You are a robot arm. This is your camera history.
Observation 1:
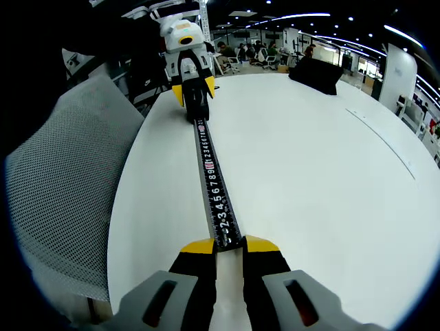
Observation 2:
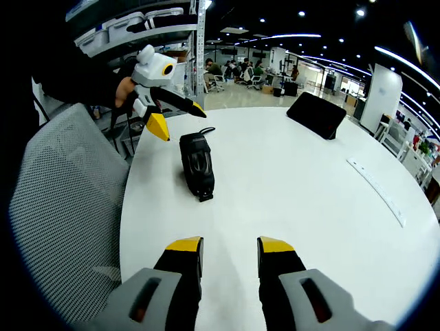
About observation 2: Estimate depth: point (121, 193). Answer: That's 25cm.
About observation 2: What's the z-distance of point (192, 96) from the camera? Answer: Maybe 97cm.
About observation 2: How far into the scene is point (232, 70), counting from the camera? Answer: About 433cm.
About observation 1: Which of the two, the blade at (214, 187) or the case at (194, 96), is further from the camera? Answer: Farther: the case
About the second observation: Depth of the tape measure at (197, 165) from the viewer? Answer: Somewhere near 22cm.
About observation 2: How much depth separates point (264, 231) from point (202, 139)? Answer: Approximately 3cm.
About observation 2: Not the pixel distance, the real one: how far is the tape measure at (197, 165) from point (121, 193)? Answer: Somewhere around 19cm.
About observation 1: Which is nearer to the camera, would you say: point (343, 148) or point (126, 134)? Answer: The nearer one is point (343, 148).
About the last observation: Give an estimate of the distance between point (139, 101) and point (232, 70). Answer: My estimate is 537cm.
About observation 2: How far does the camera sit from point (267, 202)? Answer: Estimated at 23cm.
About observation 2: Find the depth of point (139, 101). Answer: Depth: 19cm.
